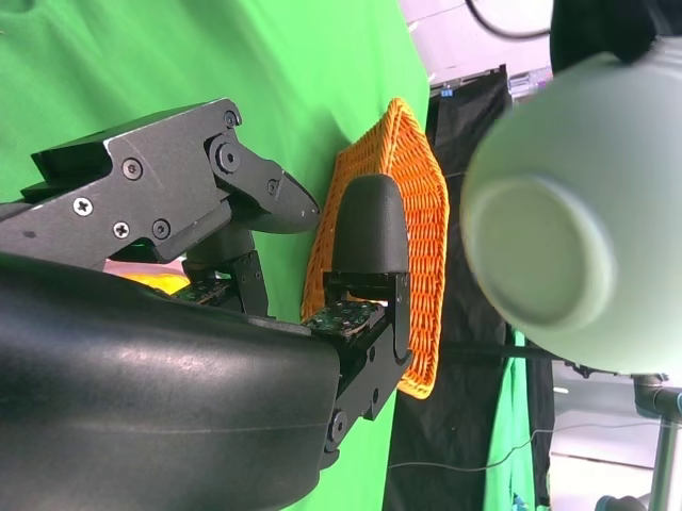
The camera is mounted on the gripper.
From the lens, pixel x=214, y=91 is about 12.2 inches away.
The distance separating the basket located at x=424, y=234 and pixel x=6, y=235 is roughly 19.9 inches.
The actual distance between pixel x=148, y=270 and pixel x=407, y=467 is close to 30.1 inches.
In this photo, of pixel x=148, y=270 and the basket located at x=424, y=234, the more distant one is the basket located at x=424, y=234.
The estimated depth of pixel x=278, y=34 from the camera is 15.4 inches.
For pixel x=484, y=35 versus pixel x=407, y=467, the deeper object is pixel x=484, y=35.
